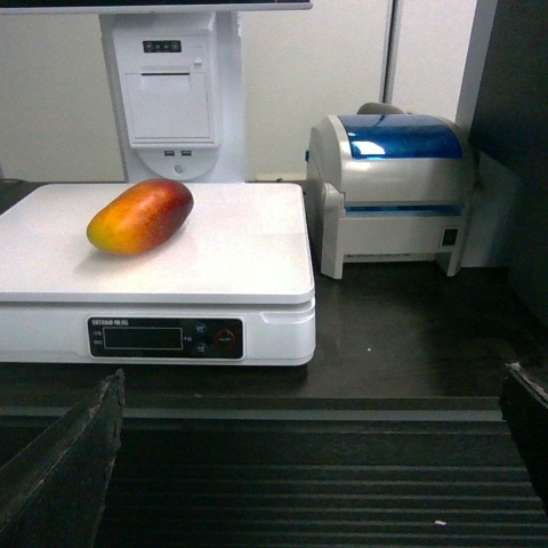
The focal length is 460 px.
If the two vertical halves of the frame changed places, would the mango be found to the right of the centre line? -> yes
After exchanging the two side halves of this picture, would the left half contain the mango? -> no
